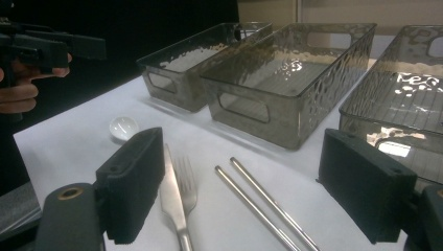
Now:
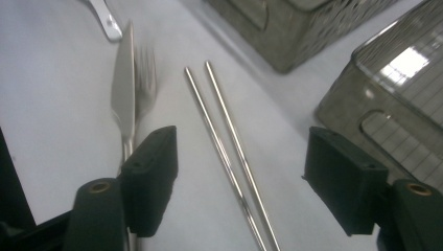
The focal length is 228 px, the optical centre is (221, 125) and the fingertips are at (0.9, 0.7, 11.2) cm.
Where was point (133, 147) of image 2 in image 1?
[188, 240]
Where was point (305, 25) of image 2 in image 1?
[298, 107]
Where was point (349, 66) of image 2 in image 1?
[342, 120]
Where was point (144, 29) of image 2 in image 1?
[175, 150]
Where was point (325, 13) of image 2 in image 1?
[307, 96]
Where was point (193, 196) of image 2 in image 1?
out of view
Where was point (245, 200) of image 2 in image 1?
out of view
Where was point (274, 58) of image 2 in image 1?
[283, 140]
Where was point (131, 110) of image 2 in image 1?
[180, 207]
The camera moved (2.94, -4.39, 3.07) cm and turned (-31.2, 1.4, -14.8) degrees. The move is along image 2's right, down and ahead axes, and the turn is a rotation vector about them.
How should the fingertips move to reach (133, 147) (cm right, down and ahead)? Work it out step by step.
In image 1: (188, 240)
Lens distortion: small
Corrected for the turn = (188, 240) rotated by (31.2, -1.4, 14.8) degrees = (175, 97)
Parallax in y = 97 − 147 = -50 px
Pixels from centre = 97 − 125 = -28 px
Depth = (focal length × move down − pixels from centre × move ahead) / parallax = (228 × (-4.39) − (-28) × 3.07) / (-50) = (-1000.92 − (-85.96)) / (-50) = -914.96 / (-50) = 18.3 cm
Right of the camera = (x − centre x) × depth / focal length = (133 − 221) × 18.3 / 228 = -7.1 cm
Down from the camera = (y − centre y) × depth / focal length = (147 − 125) × 18.3 / 228 = 1.8 cm
Offset = (right, down, depth) − fingertips = (-7.1, 1.8, 18.3) − (0.9, 0.7, 11.2) = (-8.0, 1.1, 7.1) cm
Between the fingers? no
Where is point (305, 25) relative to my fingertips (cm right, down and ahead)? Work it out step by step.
In image 1: (298, 107)
Lens distortion: small
Corrected for the turn = (298, 107) rotated by (31.2, -1.4, 14.8) degrees = (326, -10)
Parallax in y = -10 − 25 = -35 px
Pixels from centre = -10 − 125 = -135 px
Depth = (focal length × move down − pixels from centre × move ahead) / parallax = (228 × (-4.39) − (-135) × 3.07) / (-35) = (-1000.92 − (-414.45)) / (-35) = -586.47 / (-35) = 16.8 cm
Right of the camera = (x − centre x) × depth / focal length = (305 − 221) × 16.8 / 228 = 6.2 cm
Down from the camera = (y − centre y) × depth / focal length = (25 − 125) × 16.8 / 228 = -7.4 cm
Offset = (right, down, depth) − fingertips = (6.2, -7.4, 16.8) − (0.9, 0.7, 11.2) = (5.3, -8.1, 5.6) cm
Between the fingers? no
